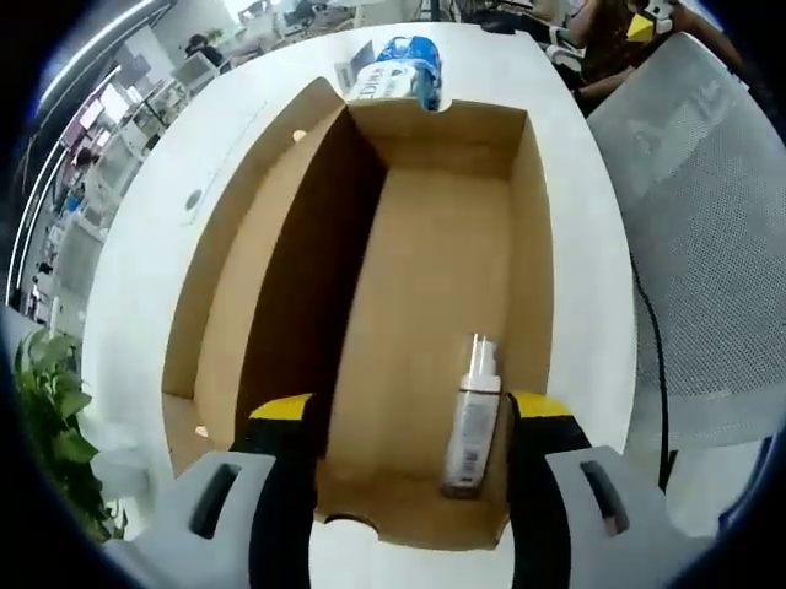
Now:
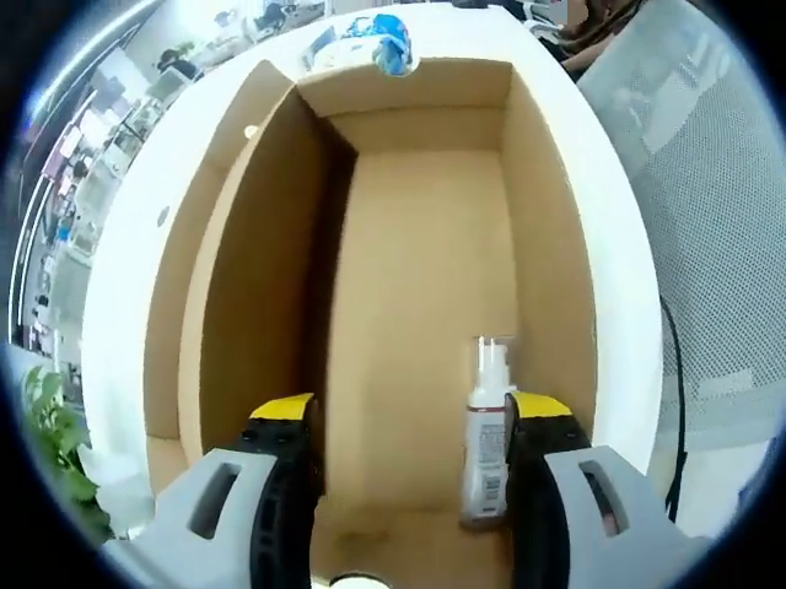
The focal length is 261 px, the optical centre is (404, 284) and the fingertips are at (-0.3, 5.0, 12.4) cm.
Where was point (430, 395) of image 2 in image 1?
[428, 376]
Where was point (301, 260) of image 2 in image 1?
[334, 256]
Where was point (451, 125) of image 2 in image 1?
[471, 157]
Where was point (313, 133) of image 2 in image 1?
[354, 146]
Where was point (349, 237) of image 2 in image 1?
[376, 240]
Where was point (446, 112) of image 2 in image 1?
[468, 145]
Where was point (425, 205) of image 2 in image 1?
[443, 221]
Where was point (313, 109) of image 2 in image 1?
[358, 128]
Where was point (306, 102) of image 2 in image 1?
[353, 121]
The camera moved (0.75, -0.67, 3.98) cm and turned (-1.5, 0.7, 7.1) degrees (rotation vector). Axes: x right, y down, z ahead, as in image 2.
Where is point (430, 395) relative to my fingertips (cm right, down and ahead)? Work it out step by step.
Match in image 1: (428, 376)
Lens distortion: too large to triangulate
Estimated depth ≈ 15.2 cm
Right of the camera ≈ 1.6 cm
Down from the camera ≈ 6.9 cm
Offset = (right, down, depth) − fingertips = (1.6, 6.9, 15.2) − (-0.3, 5.0, 12.4) = (1.9, 1.9, 2.8) cm
Between the fingers? no
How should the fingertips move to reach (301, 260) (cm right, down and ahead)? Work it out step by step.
Match in image 1: (334, 256)
Lens distortion: too large to triangulate
Estimated depth ≈ 16.9 cm
Right of the camera ≈ -7.0 cm
Down from the camera ≈ -1.6 cm
Offset = (right, down, depth) − fingertips = (-7.0, -1.6, 16.9) − (-0.3, 5.0, 12.4) = (-6.7, -6.6, 4.5) cm
Between the fingers? no
